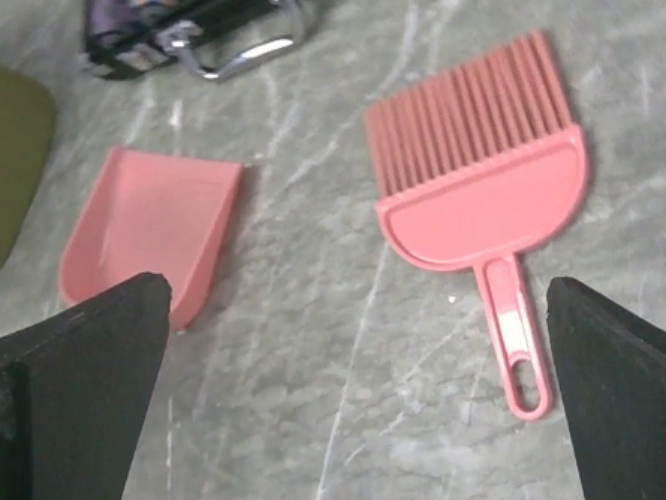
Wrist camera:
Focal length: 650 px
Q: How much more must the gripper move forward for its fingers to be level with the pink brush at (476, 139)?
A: Approximately 0.175 metres
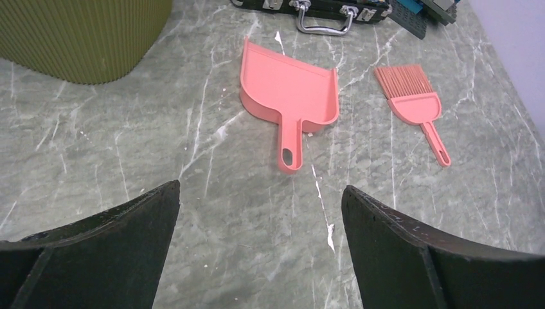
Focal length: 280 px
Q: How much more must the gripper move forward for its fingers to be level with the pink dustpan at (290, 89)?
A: Approximately 0.239 metres
